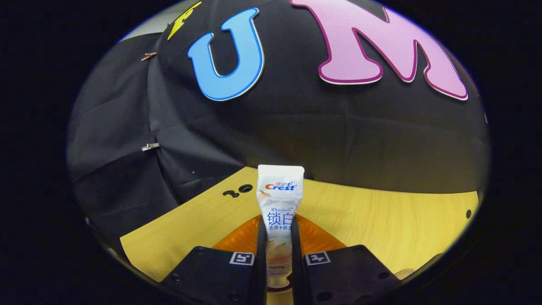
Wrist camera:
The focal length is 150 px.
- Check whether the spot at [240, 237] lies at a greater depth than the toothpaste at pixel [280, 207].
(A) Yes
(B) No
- B
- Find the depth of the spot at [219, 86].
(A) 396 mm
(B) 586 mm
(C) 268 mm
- A
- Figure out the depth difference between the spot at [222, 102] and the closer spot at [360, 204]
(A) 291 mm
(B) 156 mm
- B
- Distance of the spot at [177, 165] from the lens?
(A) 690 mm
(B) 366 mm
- A
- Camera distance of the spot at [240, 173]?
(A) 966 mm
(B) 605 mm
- B
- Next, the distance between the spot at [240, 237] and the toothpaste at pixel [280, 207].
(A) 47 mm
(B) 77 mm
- A
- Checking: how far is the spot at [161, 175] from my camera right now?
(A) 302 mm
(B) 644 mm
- B
